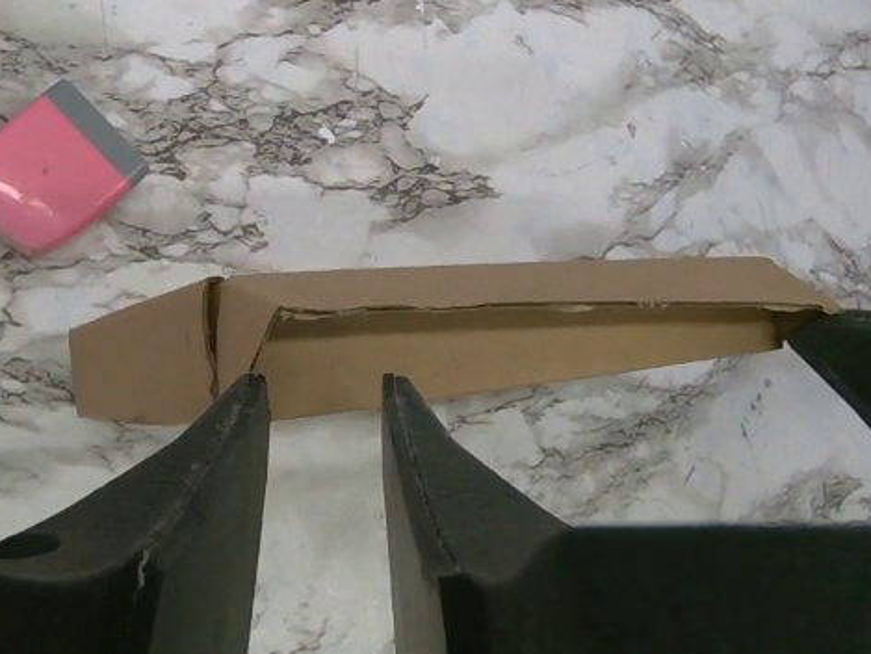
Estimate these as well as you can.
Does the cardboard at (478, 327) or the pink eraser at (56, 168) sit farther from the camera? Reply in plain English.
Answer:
The pink eraser is the more distant one.
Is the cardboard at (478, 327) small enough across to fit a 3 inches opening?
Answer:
yes
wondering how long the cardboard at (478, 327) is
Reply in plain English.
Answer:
It's 9 inches long.
